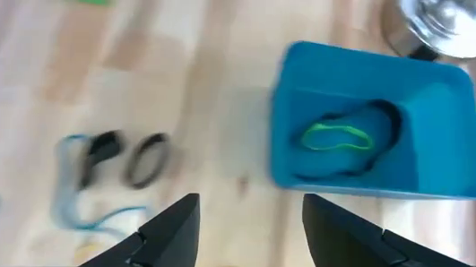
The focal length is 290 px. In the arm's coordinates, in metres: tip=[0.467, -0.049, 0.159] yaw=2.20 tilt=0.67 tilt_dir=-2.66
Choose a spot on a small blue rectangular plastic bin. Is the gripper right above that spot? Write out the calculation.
Small blue rectangular plastic bin: at (434, 166)
Where the gripper would land: (220, 232)
Error right in the image ≈ 0.218 m
Error up in the image ≈ 0.069 m
Image right, in the arm's axes = (cos(yaw), sin(yaw)) = (cos(2.20), sin(2.20)) = (-0.589, 0.808)
Image up, in the arm's axes = (-sin(yaw), cos(yaw)) = (-0.808, -0.589)
Move = error right · image right + error up · image up = 0.218 · (-0.589, 0.808) + 0.069 · (-0.808, -0.589) = (-0.184, 0.136) m
Goal = tip + move = (0.467, -0.049) + (-0.184, 0.136) = (0.283, 0.087) m
Length of the move = √((-0.184)² + 0.136²) = 0.229 m
Lined up (within 0.02 m)? 0.229 ≥ 0.02, so no
